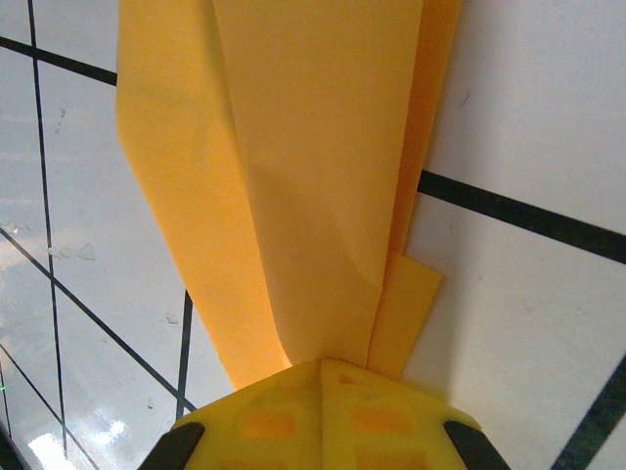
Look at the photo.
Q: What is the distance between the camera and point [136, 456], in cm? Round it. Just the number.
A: 17
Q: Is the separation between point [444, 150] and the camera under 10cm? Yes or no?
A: Yes.
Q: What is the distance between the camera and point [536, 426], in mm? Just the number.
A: 68
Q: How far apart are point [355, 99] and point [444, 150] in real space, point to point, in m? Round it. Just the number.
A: 0.02
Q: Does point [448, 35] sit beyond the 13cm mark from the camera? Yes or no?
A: No.
